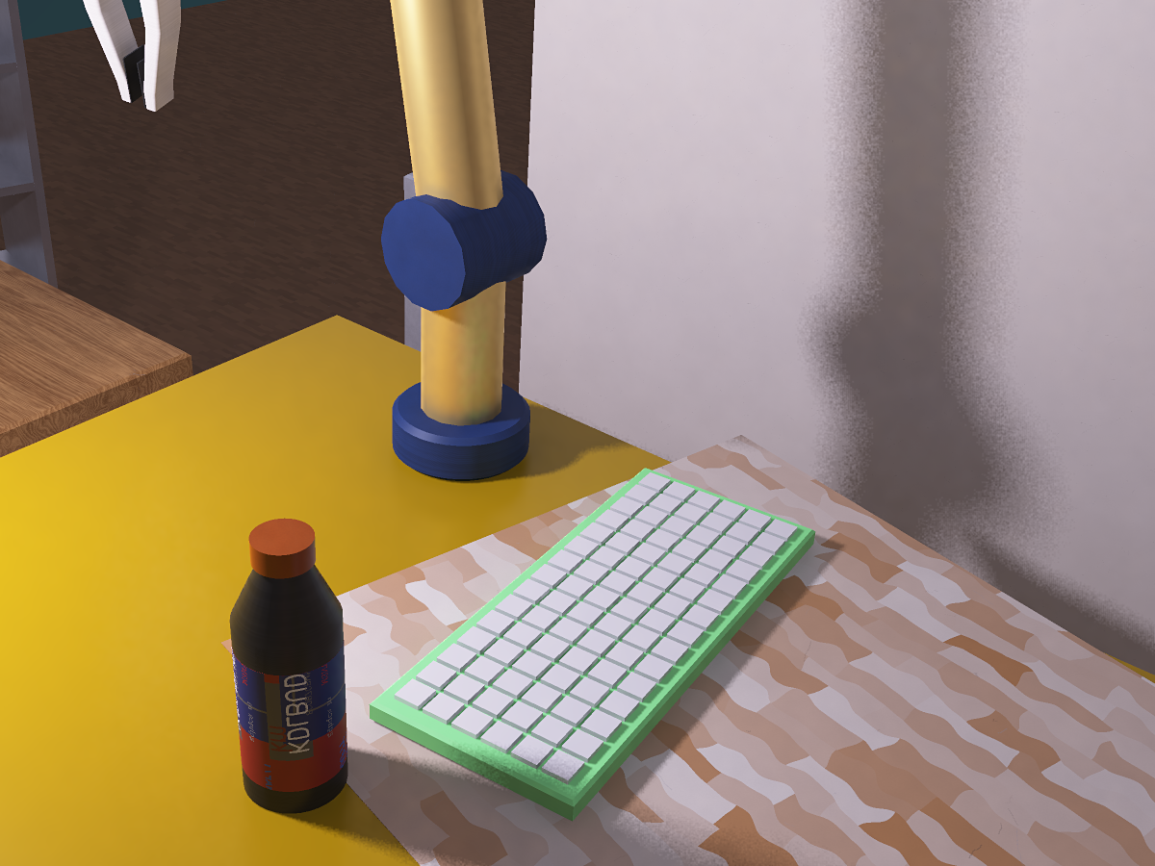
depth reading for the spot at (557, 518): 0.94 metres
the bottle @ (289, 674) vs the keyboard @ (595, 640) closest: The bottle
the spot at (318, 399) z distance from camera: 1.06 metres
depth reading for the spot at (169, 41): 1.05 metres
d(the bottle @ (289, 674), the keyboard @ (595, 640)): 0.21 metres
